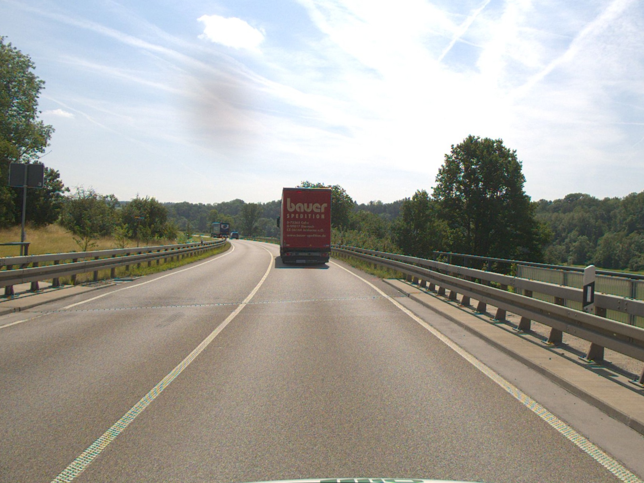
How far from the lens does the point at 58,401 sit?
603cm

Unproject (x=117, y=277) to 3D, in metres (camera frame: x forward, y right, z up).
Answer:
(22.73, -7.10, -1.19)

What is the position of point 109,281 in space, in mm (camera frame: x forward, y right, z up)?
(20868, -6752, -1224)

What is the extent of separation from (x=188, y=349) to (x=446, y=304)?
24.2ft

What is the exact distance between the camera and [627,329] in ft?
22.1

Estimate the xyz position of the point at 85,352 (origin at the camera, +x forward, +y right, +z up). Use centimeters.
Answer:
(871, -314, -140)

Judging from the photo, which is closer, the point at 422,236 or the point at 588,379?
the point at 588,379

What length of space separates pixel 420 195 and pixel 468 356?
6998cm

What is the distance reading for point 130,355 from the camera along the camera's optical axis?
8533mm

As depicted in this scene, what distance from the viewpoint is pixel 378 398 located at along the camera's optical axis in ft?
20.4

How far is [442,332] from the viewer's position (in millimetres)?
10676

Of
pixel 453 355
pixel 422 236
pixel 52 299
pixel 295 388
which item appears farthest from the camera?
pixel 422 236

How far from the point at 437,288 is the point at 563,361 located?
37.0 ft

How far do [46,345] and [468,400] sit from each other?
603 cm

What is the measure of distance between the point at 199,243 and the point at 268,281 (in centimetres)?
2513

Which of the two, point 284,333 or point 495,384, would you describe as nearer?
point 495,384

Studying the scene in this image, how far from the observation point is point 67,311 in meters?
13.5

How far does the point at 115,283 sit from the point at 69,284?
210cm

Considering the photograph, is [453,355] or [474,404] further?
[453,355]

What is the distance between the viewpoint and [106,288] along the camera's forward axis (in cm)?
1853

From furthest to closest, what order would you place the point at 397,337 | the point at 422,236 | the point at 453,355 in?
the point at 422,236, the point at 397,337, the point at 453,355

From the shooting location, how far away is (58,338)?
31.8 ft

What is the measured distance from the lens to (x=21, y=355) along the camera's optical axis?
8395 millimetres
